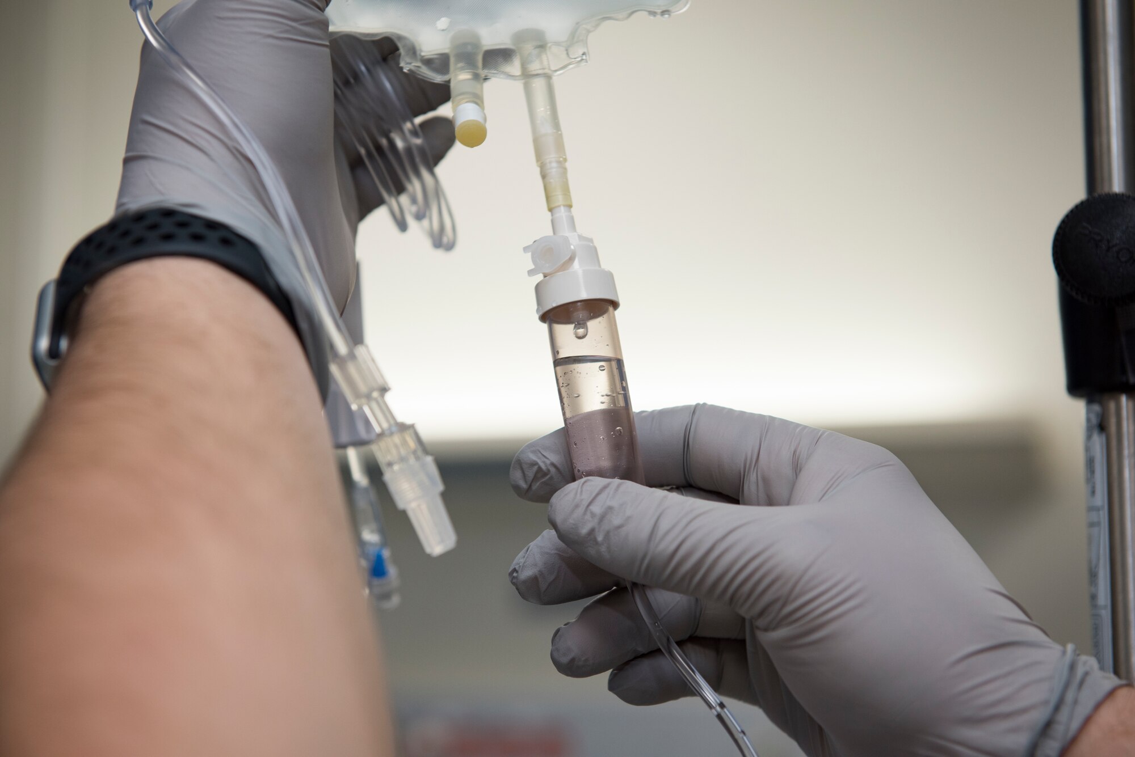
how much farther the tubing connector near x=467, y=87 is than pixel x=188, y=650 ... 12 cm
range to pixel x=40, y=639 ... 12 cm
pixel x=230, y=257 depth value ... 18 cm
pixel x=455, y=25 distance from lens ... 25 cm
